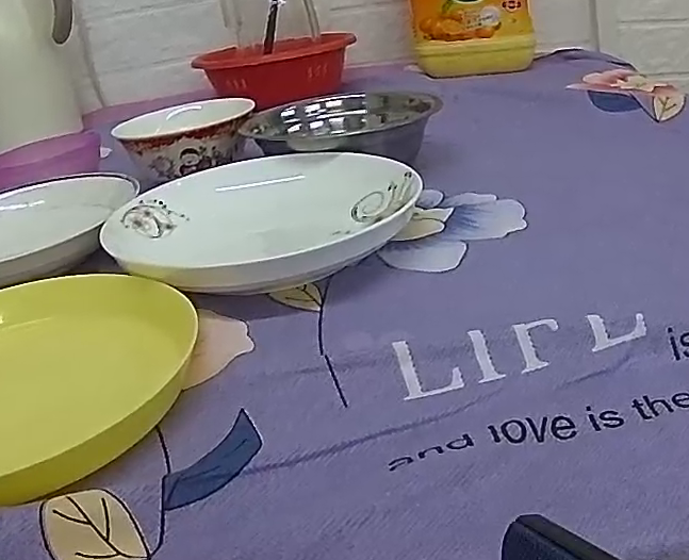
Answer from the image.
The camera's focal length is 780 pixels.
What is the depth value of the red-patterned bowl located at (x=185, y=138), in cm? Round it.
55
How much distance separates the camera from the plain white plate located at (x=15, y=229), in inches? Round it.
21
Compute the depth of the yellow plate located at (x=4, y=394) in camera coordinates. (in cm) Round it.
32
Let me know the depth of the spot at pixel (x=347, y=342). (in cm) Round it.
34
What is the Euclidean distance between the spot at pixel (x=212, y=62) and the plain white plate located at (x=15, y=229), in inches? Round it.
14
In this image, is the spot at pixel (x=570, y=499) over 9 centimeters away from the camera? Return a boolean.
true
